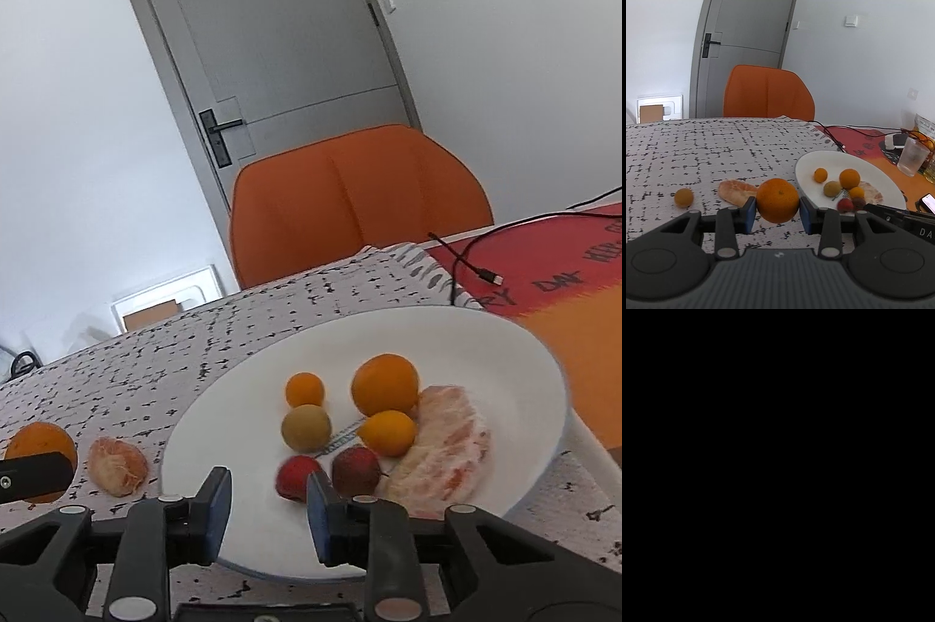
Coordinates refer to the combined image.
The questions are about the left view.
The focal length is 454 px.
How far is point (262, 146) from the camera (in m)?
1.555
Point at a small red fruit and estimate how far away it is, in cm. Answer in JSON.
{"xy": [295, 476], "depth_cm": 21.2}
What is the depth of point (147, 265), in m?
1.762
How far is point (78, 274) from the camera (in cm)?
176.6
